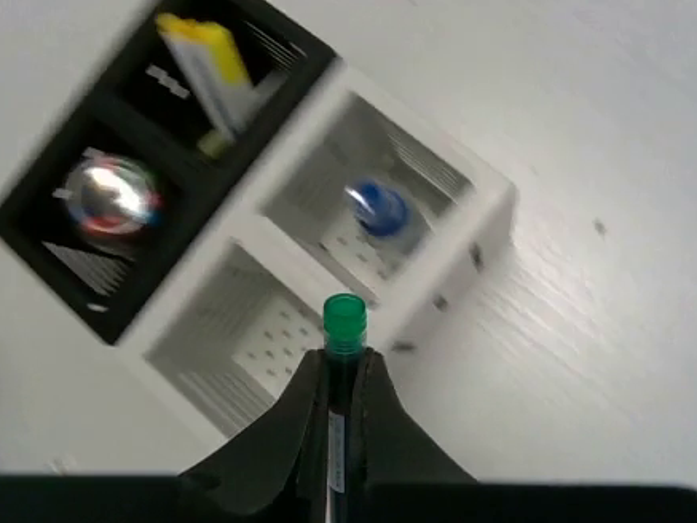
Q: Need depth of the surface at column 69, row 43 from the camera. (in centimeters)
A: 52.0 cm
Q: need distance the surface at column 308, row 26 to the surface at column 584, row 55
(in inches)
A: 7.8 in
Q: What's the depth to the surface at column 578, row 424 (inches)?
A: 14.9 in
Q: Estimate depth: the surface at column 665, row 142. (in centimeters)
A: 39.4 cm
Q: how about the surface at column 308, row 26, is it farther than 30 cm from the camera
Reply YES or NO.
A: YES
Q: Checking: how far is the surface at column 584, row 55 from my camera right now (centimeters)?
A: 41.6 cm
